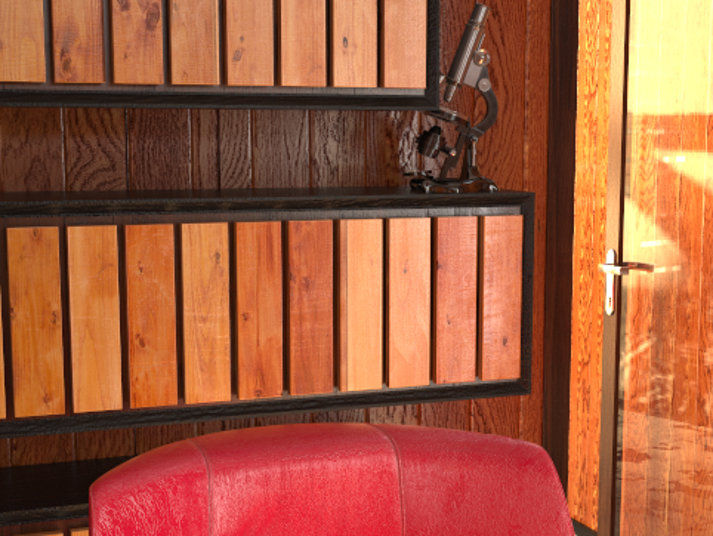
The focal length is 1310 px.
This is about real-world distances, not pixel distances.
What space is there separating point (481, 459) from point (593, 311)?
103 inches

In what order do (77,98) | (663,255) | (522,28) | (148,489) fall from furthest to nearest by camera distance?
(663,255) > (522,28) > (77,98) > (148,489)

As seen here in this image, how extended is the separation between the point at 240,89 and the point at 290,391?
0.53m

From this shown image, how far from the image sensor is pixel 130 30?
2170mm

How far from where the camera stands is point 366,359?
237 cm

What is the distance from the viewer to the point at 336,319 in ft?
7.79

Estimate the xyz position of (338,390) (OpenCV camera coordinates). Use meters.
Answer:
(-0.03, 0.22, 2.38)

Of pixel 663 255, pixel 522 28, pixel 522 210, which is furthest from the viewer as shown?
pixel 663 255

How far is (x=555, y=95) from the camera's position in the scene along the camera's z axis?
279 centimetres

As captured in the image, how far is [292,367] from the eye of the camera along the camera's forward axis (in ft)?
7.63

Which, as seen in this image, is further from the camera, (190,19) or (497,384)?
(497,384)

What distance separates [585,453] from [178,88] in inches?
94.3

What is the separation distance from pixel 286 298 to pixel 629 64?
5.38 feet

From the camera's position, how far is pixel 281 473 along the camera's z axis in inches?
60.9

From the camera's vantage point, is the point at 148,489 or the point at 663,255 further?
the point at 663,255

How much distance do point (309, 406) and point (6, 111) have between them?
0.77 metres

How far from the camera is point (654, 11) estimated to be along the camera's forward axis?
3491 mm

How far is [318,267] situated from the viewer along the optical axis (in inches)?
91.5

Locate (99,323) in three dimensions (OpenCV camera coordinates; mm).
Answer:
(-425, 93, 2201)

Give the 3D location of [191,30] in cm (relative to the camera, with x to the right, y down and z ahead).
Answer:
(-27, -39, 220)

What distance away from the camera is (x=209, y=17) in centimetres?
221

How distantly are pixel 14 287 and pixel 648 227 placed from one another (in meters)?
1.95

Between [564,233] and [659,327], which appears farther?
[659,327]
